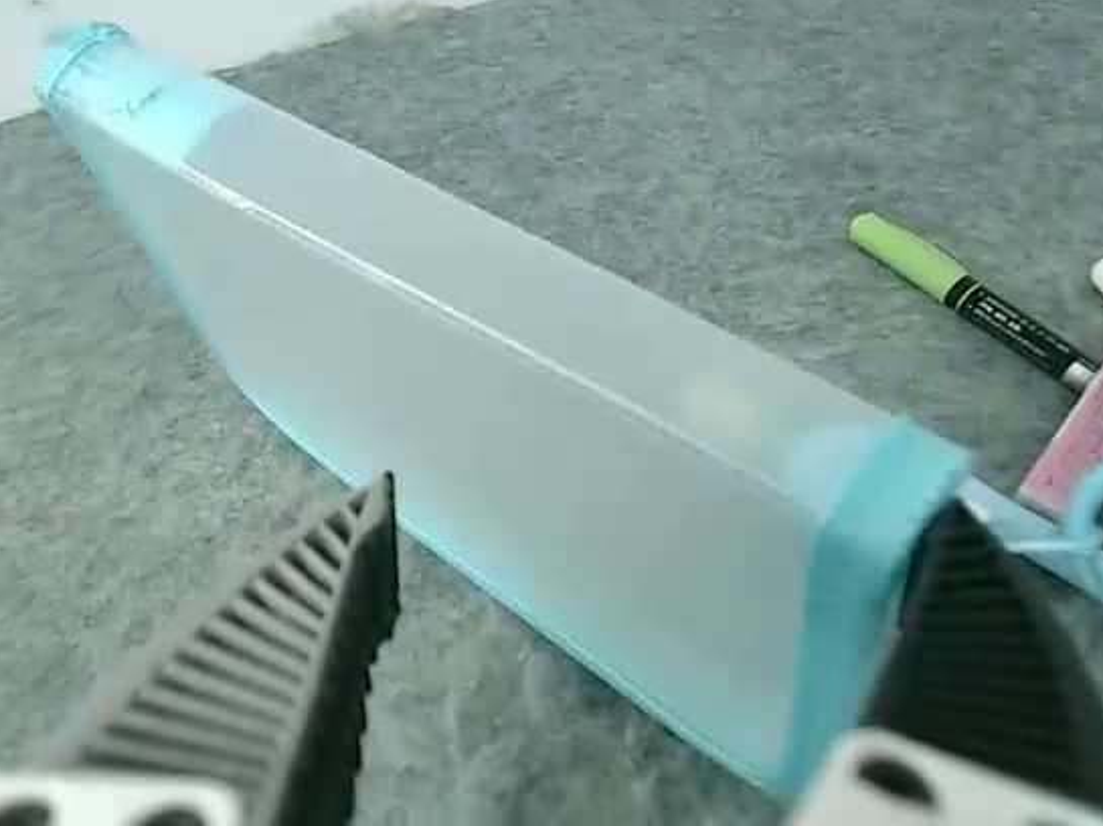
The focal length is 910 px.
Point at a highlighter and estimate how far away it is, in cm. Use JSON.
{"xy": [921, 264], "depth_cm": 25.9}
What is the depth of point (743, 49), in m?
0.336
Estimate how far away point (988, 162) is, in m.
0.285
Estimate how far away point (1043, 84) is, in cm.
30.2
